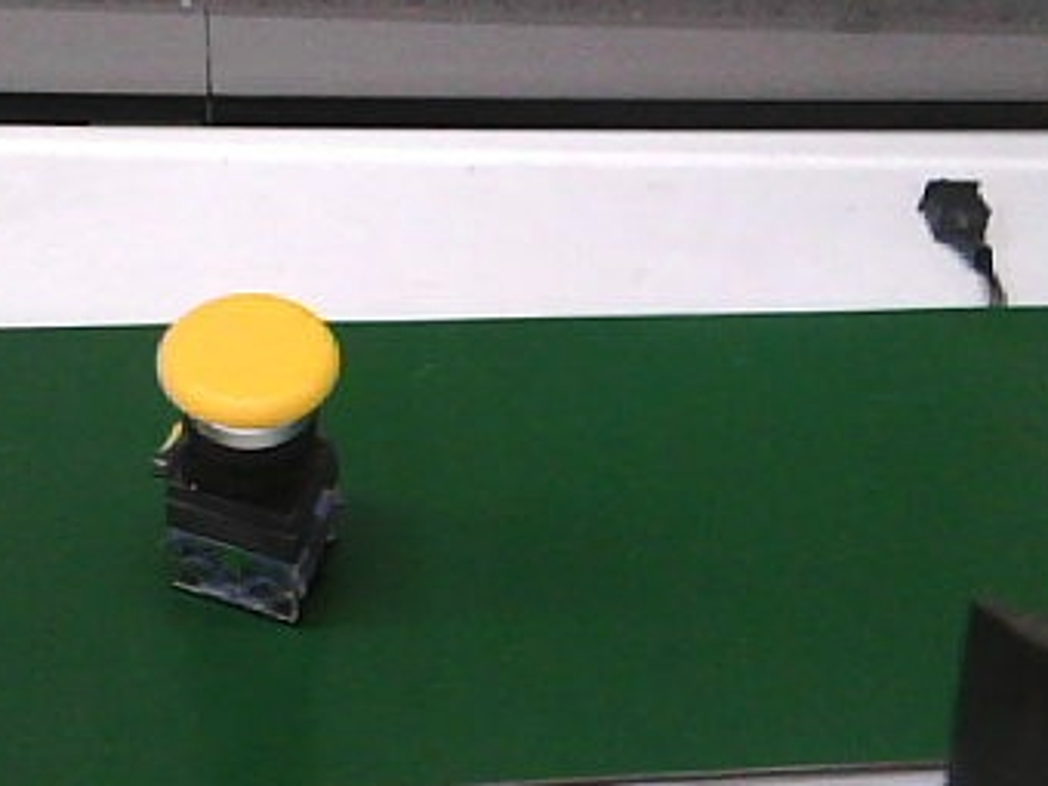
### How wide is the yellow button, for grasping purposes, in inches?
1.4 inches

